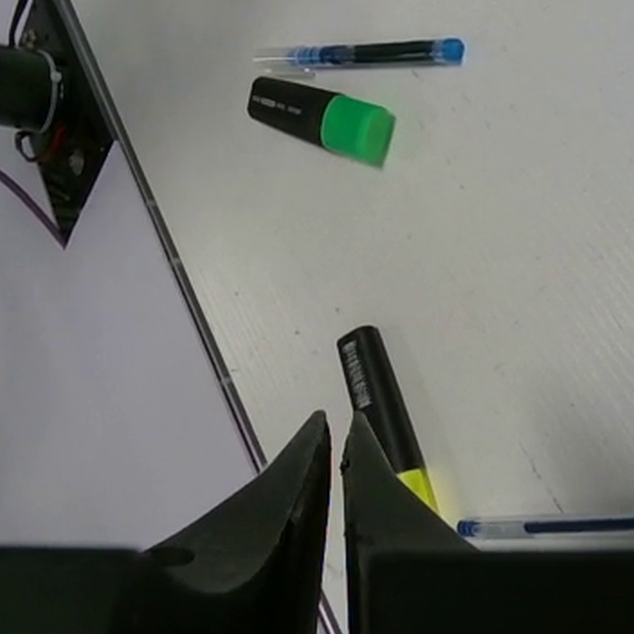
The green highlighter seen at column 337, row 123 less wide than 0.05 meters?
yes
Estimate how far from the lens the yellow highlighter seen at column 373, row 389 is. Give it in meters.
0.335
